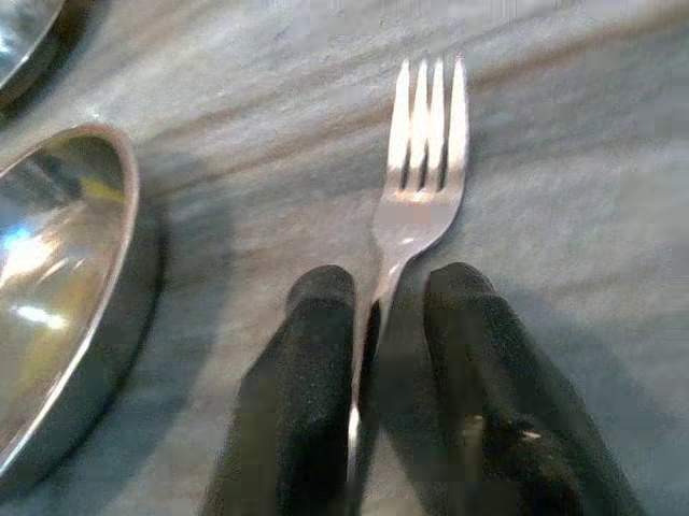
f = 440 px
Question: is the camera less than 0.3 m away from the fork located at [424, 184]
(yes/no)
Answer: Yes

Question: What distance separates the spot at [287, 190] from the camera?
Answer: 0.133 m

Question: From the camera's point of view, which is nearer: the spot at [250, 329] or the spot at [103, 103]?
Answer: The spot at [250, 329]

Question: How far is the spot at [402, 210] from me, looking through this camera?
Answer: 0.112 m

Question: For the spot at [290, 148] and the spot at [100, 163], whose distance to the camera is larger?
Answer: The spot at [100, 163]

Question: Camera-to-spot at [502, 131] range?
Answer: 0.108 m

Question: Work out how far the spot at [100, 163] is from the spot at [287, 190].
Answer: 0.085 m

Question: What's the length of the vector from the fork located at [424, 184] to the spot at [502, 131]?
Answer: 0.023 m

